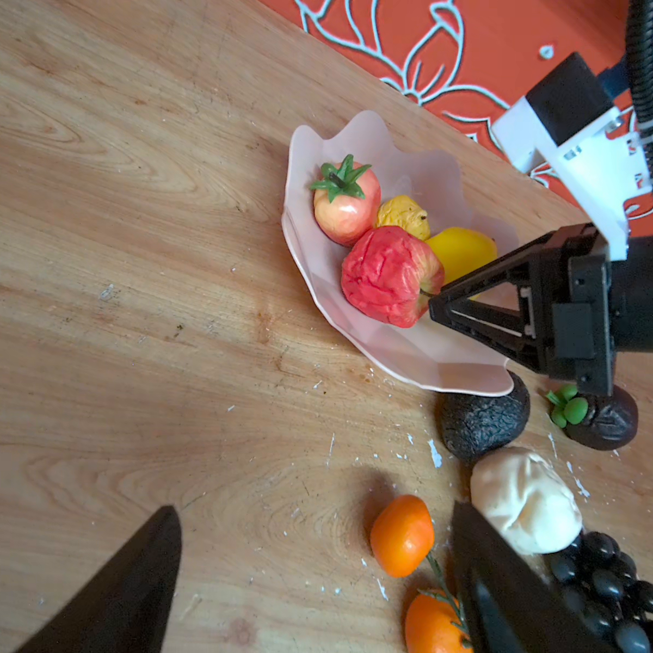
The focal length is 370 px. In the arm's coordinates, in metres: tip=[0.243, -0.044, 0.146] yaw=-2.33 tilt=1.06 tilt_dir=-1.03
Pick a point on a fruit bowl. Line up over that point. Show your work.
Fruit bowl: at (427, 355)
Going straight down, the gripper lands at: (205, 535)
Gap right in the image ~ 0.160 m
Gap up in the image ~ 0.124 m
Image right, in the arm's axes = (cos(yaw), sin(yaw)) = (cos(-2.33), sin(-2.33)) = (-0.688, -0.725)
Image up, in the arm's axes = (-sin(yaw), cos(yaw)) = (0.725, -0.688)
Move = gap right * image right + gap up * image up = 0.160 * (-0.688, -0.725) + 0.124 * (0.725, -0.688) = (-0.020, -0.201) m
Goal = tip + move = (0.243, -0.044) + (-0.020, -0.201) = (0.223, -0.245) m
Length of the move = sqrt((-0.020)**2 + (-0.201)**2) = 0.202 m
Lined up before moving (within 0.02 m)? 0.202 >= 0.02, so no
